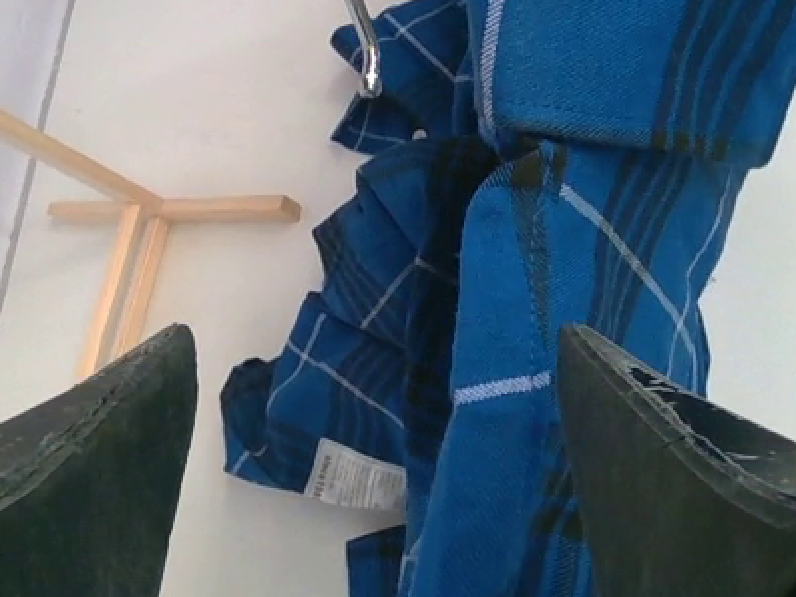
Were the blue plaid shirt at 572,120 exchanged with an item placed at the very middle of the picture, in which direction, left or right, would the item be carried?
right
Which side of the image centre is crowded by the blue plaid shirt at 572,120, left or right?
right
